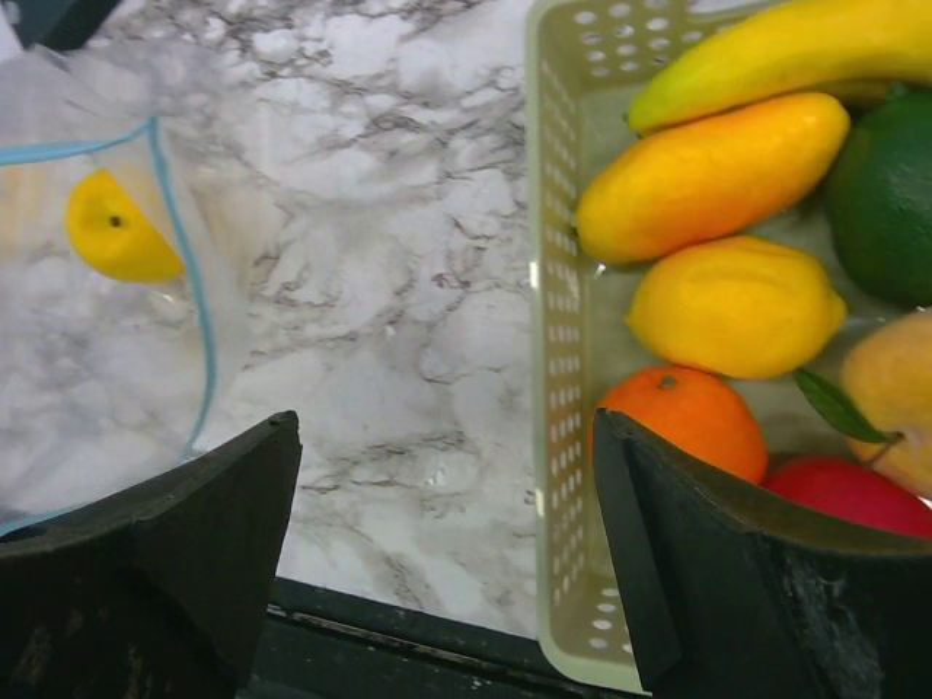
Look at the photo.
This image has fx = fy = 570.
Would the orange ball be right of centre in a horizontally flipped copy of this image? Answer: No.
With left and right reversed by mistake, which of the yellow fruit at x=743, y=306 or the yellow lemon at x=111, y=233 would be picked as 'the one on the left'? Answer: The yellow fruit.
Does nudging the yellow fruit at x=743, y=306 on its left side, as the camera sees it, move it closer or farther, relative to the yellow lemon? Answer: Farther.
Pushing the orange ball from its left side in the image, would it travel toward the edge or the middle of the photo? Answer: The edge.
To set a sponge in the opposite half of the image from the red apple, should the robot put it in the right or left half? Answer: Left.
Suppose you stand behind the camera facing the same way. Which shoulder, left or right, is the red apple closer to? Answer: Right.
